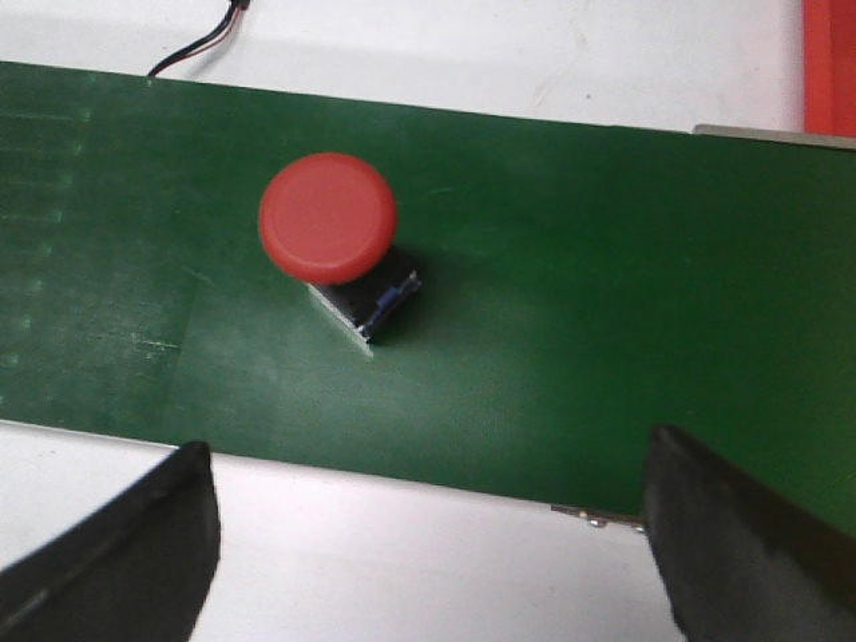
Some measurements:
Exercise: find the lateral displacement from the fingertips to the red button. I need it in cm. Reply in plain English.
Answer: The left-right offset of the red button with respect to the end effector is 2.9 centimetres to the left.
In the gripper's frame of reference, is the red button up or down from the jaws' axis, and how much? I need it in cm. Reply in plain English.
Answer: Aligning the fingers with the red button, as seen in the wrist camera, takes a vertical move of 3.1 centimetres up.
